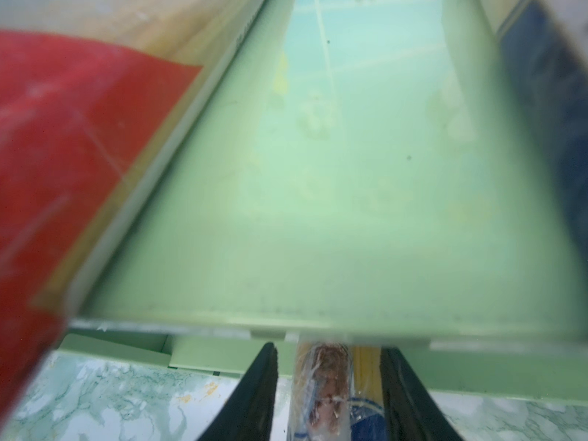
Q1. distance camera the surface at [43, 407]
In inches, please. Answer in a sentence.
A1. In this image, the depth of the surface at [43, 407] is roughly 14.3in.

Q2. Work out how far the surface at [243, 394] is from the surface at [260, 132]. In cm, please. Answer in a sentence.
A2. The distance separating the surface at [243, 394] and the surface at [260, 132] is roughly 6.8cm.

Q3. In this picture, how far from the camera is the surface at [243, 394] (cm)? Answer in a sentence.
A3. From where the picture was taken, the surface at [243, 394] is about 7.0cm away.

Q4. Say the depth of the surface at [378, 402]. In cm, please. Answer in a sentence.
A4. Measured from the camera, the surface at [378, 402] is 6.2cm away.

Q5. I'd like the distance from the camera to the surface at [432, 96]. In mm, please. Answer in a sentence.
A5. In this image, the depth of the surface at [432, 96] is roughly 65mm.

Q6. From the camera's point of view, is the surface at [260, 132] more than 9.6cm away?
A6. No

